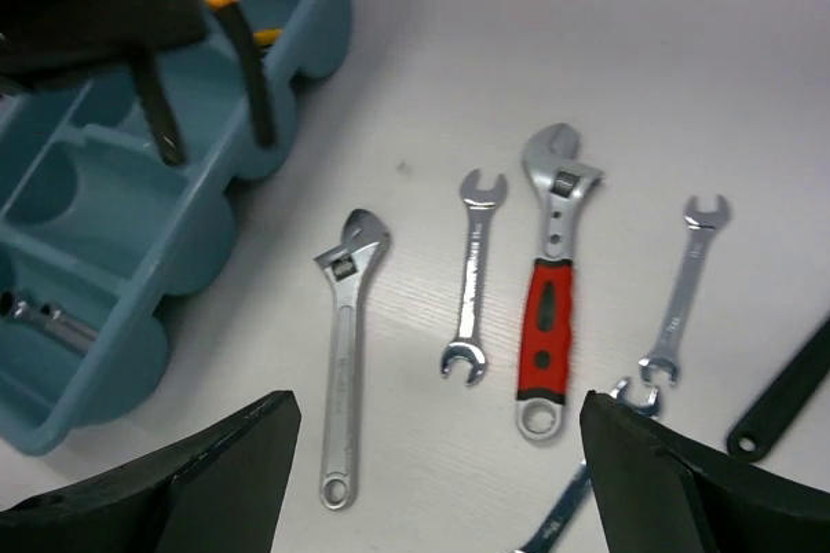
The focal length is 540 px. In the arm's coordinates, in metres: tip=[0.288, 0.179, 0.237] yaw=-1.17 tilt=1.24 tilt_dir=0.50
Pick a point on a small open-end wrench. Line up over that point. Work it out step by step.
Small open-end wrench: at (562, 520)
Going straight down, the gripper lands at: (538, 481)
Offset right in the image: about 0.014 m
Offset up in the image: about -0.026 m
Image right, in the arm's axes = (cos(yaw), sin(yaw)) = (cos(-1.17), sin(-1.17)) = (0.390, -0.921)
Image up, in the arm's axes = (-sin(yaw), cos(yaw)) = (0.921, 0.390)
Move = offset right * image right + offset up * image up = 0.014 * (0.390, -0.921) + (-0.026) * (0.921, 0.390) = (-0.018, -0.023) m
New position = tip + move = (0.288, 0.179) + (-0.018, -0.023) = (0.270, 0.156) m
Length of the move = sqrt((-0.018)^2 + (-0.023)^2) = 0.029 m
Lined up before moving (within 0.02 m)? 0.029 >= 0.02, so no
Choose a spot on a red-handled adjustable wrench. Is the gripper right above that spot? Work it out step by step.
Red-handled adjustable wrench: at (548, 317)
Going straight down, the gripper lands at: (538, 481)
Offset right in the image: about 0.016 m
Offset up in the image: about 0.109 m
Image right, in the arm's axes = (cos(yaw), sin(yaw)) = (cos(-1.17), sin(-1.17)) = (0.390, -0.921)
Image up, in the arm's axes = (-sin(yaw), cos(yaw)) = (0.921, 0.390)
Move = offset right * image right + offset up * image up = 0.016 * (0.390, -0.921) + 0.109 * (0.921, 0.390) = (0.107, 0.028) m
New position = tip + move = (0.288, 0.179) + (0.107, 0.028) = (0.395, 0.207) m
Length of the move = sqrt(0.107^2 + 0.028^2) = 0.111 m
Lined up (within 0.02 m)? 0.111 >= 0.02, so no
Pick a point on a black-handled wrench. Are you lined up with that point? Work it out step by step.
Black-handled wrench: at (805, 378)
Going straight down, the gripper lands at: (538, 481)
Offset right in the image: about 0.169 m
Offset up in the image: about 0.055 m
Image right, in the arm's axes = (cos(yaw), sin(yaw)) = (cos(-1.17), sin(-1.17)) = (0.390, -0.921)
Image up, in the arm's axes = (-sin(yaw), cos(yaw)) = (0.921, 0.390)
Move = offset right * image right + offset up * image up = 0.169 * (0.390, -0.921) + 0.055 * (0.921, 0.390) = (0.117, -0.134) m
New position = tip + move = (0.288, 0.179) + (0.117, -0.134) = (0.405, 0.045) m
Length of the move = sqrt(0.117^2 + (-0.134)^2) = 0.178 m
Lined up (within 0.02 m)? 0.178 >= 0.02, so no
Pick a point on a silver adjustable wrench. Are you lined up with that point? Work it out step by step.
Silver adjustable wrench: at (342, 372)
Going straight down, the gripper lands at: (538, 481)
Offset right in the image: about -0.144 m
Offset up in the image: about 0.086 m
Image right, in the arm's axes = (cos(yaw), sin(yaw)) = (cos(-1.17), sin(-1.17)) = (0.390, -0.921)
Image up, in the arm's axes = (-sin(yaw), cos(yaw)) = (0.921, 0.390)
Move = offset right * image right + offset up * image up = -0.144 * (0.390, -0.921) + 0.086 * (0.921, 0.390) = (0.023, 0.166) m
New position = tip + move = (0.288, 0.179) + (0.023, 0.166) = (0.311, 0.345) m
Length of the move = sqrt(0.023^2 + 0.166^2) = 0.168 m
Lined up (within 0.02 m)? 0.168 >= 0.02, so no
